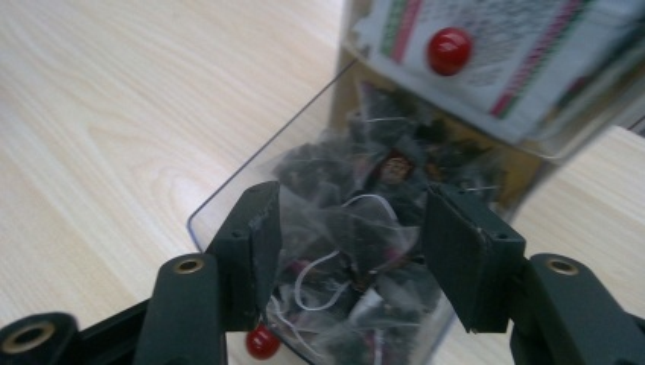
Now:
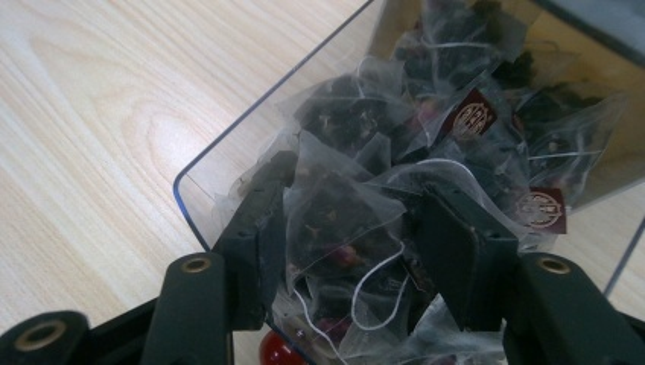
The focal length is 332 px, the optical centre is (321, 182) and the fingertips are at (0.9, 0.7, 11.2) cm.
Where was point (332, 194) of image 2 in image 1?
[295, 226]
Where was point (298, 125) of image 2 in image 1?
[275, 179]
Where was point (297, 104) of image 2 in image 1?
[273, 164]
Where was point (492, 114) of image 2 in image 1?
[410, 165]
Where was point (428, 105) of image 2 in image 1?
[363, 161]
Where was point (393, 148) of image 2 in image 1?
[341, 193]
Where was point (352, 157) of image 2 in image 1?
[312, 201]
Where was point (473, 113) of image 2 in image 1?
[395, 164]
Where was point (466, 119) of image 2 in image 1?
[390, 169]
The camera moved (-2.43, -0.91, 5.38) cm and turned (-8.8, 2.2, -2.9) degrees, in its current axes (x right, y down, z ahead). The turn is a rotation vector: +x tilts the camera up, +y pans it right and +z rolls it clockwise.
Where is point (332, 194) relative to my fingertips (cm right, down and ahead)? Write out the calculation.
Match in image 1: (295, 226)
Lens distortion: small
Corrected for the turn = (295, 226) rotated by (8.8, -2.2, 2.9) degrees = (281, 173)
Shift in x = 281 - 332 = -51 px
Pixels from centre = 281 - 321 = -40 px
Depth = (focal length × move right - pixels from centre × move ahead) / shift = (332 × (-2.43) - (-40) × 5.38) / (-51) = (-806.76 - (-215.2)) / (-51) = -591.56 / (-51) = 11.6 cm
Right of the camera = (x - centre x) × depth / focal length = (332 - 321) × 11.6 / 332 = 0.4 cm
Down from the camera = (y - centre y) × depth / focal length = (194 - 182) × 11.6 / 332 = 0.4 cm
From the fingertips = (right, down, depth) - fingertips = (0.4, 0.4, 11.6) - (0.9, 0.7, 11.2) = (-0.5, -0.3, 0.4) cm
If I closed now, would that point be between the fingertips? yes
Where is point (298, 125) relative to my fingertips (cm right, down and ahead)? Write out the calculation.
Match in image 1: (275, 179)
Lens distortion: small
Corrected for the turn = (275, 179) rotated by (8.8, -2.2, 2.9) degrees = (263, 125)
Shift in x = 263 - 298 = -35 px
Pixels from centre = 263 - 321 = -58 px
Depth = (focal length × move right - pixels from centre × move ahead) / shift = (332 × (-2.43) - (-58) × 5.38) / (-35) = (-806.76 - (-312.04)) / (-35) = -494.72 / (-35) = 14.1 cm
Right of the camera = (x - centre x) × depth / focal length = (298 - 321) × 14.1 / 332 = -1.0 cm
Down from the camera = (y - centre y) × depth / focal length = (125 - 182) × 14.1 / 332 = -2.4 cm
From the fingertips = (right, down, depth) - fingertips = (-1.0, -2.4, 14.1) - (0.9, 0.7, 11.2) = (-1.9, -3.1, 2.9) cm
If I closed now, would that point be between the fingertips? no
